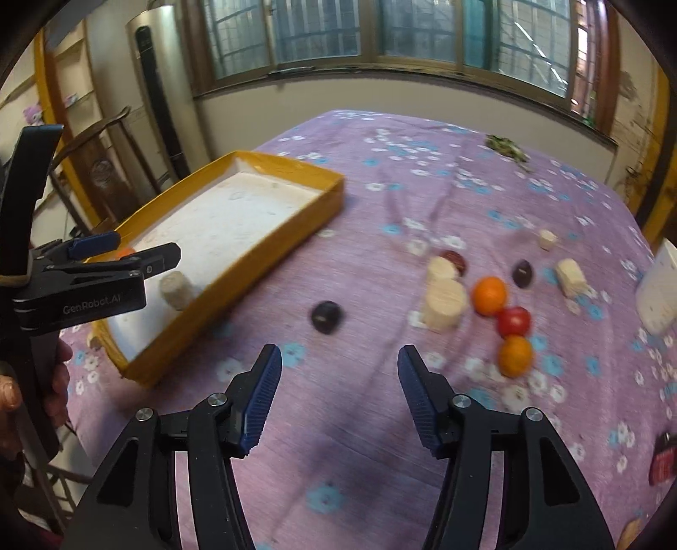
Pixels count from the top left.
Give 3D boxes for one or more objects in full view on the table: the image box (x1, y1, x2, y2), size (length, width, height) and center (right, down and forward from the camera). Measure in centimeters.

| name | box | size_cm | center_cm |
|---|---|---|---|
| orange fruit | [498, 335, 533, 378] | [2.9, 2.3, 2.6] | [13.1, 6.3, 15.7] |
| orange fruit | [472, 277, 507, 316] | [2.9, 2.6, 2.7] | [12.6, 2.1, 19.4] |
| black ball | [311, 301, 343, 335] | [2.2, 1.9, 1.6] | [-0.9, 3.4, 20.2] |

